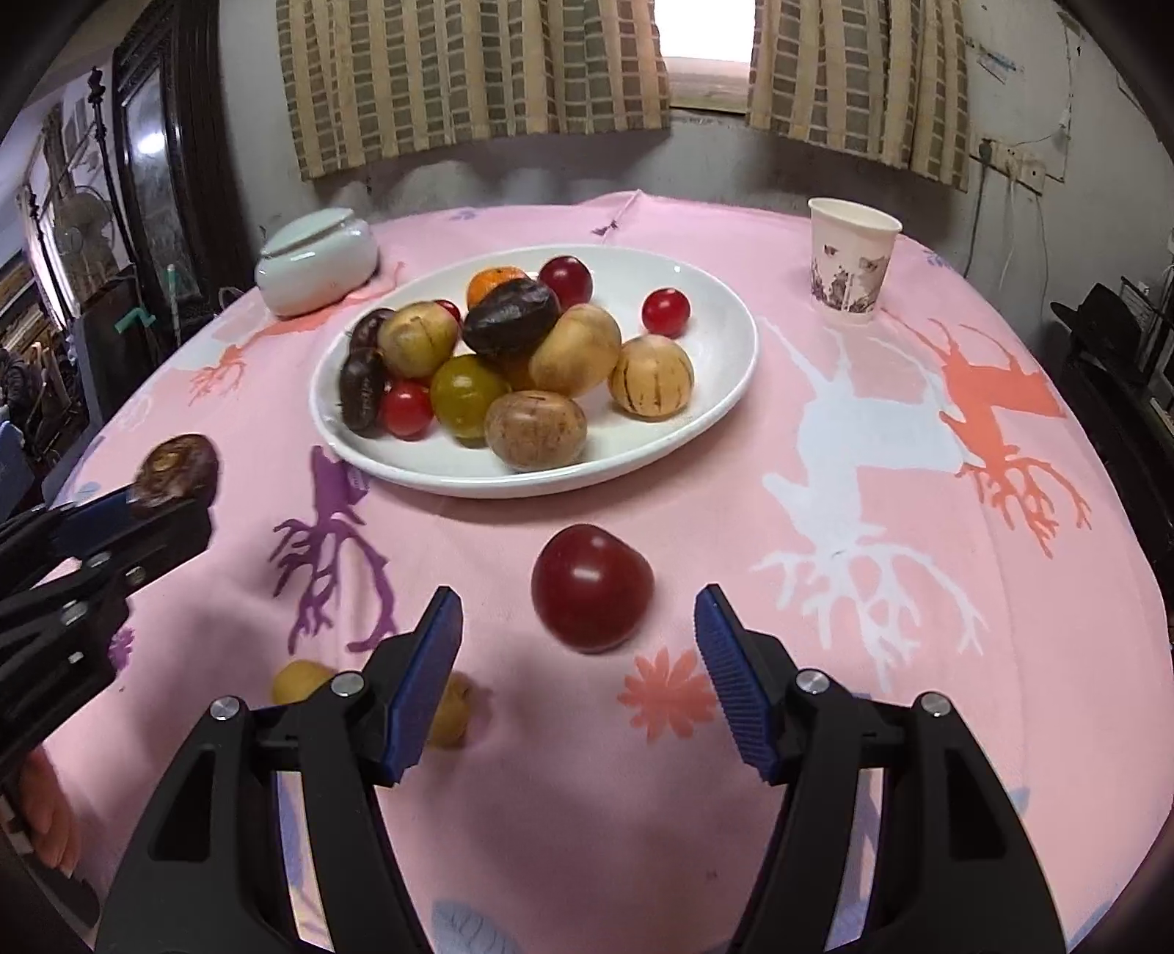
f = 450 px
Q: With the paper cup as the goal, is the required motion of the red plum to the left or to the right in the image?
A: right
Q: Toward the paper cup at 852,260, how far does the plate at 723,404 need to go in each camera direction: left/right, up/down, forward/back?
A: 0.129m to the right, then 0.120m up, then 0.066m forward
Q: Is the red plum narrower than 0.05m or not?
A: yes
Q: Would getting the paper cup to the red plum involve moving it closer to the camera or farther from the camera?
A: closer
Q: Given the paper cup, is the red plum down or up from it in the picture?
A: down
